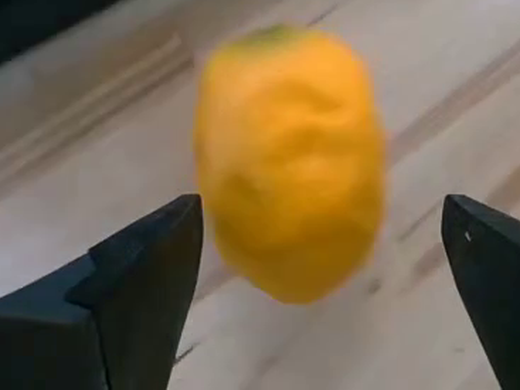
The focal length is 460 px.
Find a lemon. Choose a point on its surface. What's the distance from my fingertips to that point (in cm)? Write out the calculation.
Where the fingertips would meet: pixel (328, 218), depth: about 11.0 cm
Lemon: pixel (286, 163), depth: about 10.8 cm
Ahead = object depth - fingertip depth = 10.8 - 11.0 = -0.2 cm
Right of the fingertips: about -1.0 cm
Down from the fingertips: about -1.3 cm
Total distance = sqrt(ahead^2 + right^2 + down^2) = sqrt((-0.2)^2 + (-1.0)^2 + (-1.3)^2) = 1.7 cm
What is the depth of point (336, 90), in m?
0.114
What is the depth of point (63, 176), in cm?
14.3
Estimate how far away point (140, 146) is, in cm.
14.9
